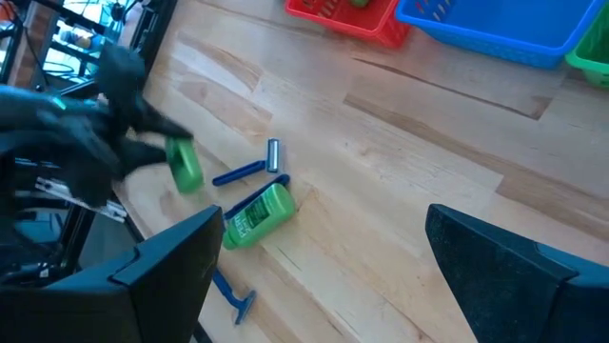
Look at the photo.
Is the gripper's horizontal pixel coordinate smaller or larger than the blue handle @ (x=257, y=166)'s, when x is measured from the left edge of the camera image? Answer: Larger.
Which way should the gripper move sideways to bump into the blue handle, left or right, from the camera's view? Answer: Left.
